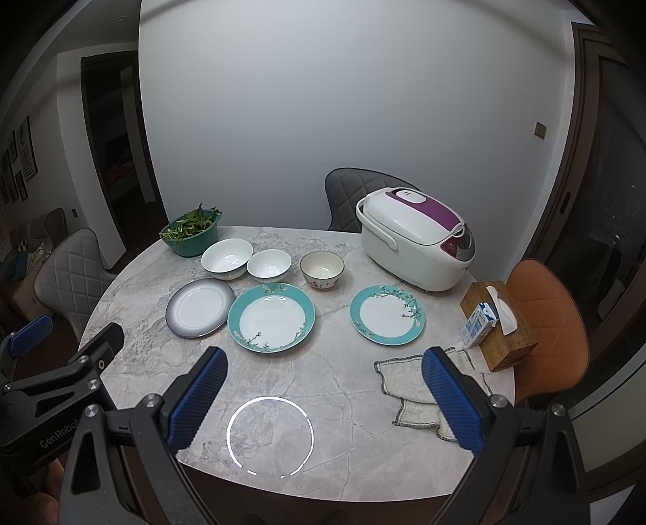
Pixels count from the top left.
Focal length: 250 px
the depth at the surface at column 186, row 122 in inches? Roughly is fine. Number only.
36
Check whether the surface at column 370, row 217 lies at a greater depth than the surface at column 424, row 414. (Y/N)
Y
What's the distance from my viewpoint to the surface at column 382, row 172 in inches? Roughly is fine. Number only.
40
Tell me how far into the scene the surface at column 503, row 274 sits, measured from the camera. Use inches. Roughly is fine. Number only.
51
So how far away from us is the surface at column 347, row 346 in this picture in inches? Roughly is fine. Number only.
21
